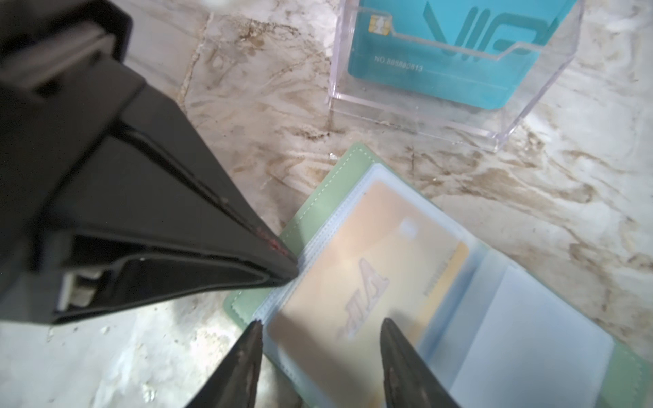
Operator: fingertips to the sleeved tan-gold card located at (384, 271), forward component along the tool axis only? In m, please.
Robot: Around 0.018 meters
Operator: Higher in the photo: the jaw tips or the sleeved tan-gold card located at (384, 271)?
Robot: The sleeved tan-gold card located at (384, 271)
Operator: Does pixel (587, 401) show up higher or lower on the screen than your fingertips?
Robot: Lower
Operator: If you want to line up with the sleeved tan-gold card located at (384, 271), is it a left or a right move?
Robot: Right
